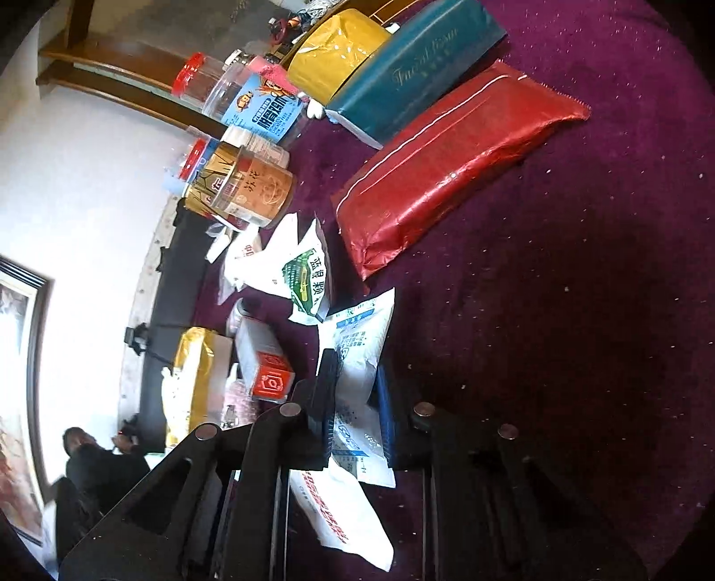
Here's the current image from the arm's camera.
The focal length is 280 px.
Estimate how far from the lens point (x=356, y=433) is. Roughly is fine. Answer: 11 cm
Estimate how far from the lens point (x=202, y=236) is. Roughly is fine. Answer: 120 cm
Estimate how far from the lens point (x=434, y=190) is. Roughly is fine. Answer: 12 cm
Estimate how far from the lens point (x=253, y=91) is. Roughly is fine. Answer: 29 cm
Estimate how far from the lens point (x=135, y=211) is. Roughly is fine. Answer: 113 cm
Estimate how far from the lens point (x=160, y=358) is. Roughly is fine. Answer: 102 cm
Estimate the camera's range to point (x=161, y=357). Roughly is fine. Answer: 102 cm
